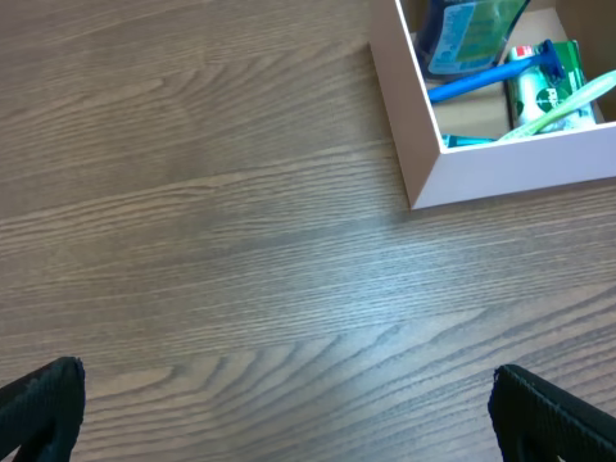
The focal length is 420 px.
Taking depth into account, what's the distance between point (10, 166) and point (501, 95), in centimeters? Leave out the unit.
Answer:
47.6
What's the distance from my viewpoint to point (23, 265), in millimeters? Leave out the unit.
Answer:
365
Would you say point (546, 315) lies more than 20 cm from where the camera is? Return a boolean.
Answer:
True
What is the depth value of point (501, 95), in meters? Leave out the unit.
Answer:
0.388
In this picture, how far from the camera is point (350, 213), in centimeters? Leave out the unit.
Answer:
36.2
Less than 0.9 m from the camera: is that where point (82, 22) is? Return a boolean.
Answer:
True
